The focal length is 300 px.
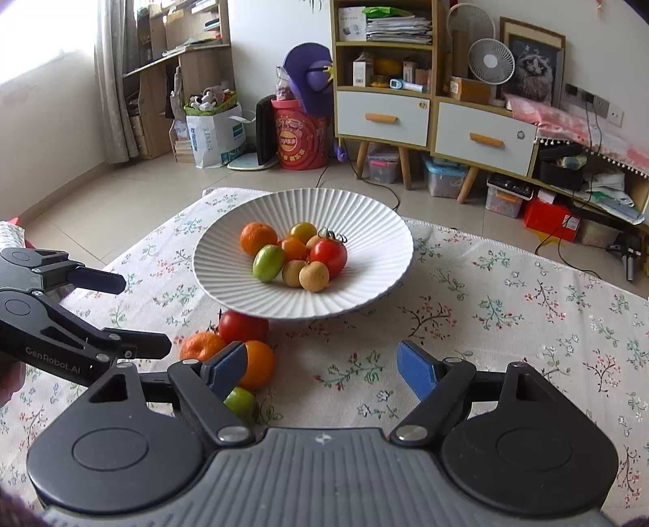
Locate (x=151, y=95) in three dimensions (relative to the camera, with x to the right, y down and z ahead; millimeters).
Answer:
(-1166, -1229, 1547)

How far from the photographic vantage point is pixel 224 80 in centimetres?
145.6

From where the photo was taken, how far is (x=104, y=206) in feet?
4.177

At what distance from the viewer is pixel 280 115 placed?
46.62 inches

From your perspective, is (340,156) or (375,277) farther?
(340,156)

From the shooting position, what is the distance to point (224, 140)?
1383mm

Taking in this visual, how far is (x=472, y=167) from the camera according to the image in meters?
0.947

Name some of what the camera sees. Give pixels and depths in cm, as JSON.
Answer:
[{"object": "tangerine", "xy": [201, 346], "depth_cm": 19.6}]

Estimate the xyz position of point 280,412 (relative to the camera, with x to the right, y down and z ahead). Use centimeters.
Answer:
(-2.8, 9.4, 19.2)

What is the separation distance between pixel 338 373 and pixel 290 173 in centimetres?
122.7

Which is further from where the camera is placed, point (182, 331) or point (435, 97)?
point (435, 97)

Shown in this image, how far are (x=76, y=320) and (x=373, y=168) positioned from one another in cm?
118.9

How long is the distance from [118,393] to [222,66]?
6.252 ft

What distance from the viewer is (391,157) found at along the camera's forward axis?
1103mm

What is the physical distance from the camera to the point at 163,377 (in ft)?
0.270

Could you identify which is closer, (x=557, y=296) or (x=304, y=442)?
(x=304, y=442)

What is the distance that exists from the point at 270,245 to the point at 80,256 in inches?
44.44

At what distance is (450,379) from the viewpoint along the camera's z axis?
0.269ft
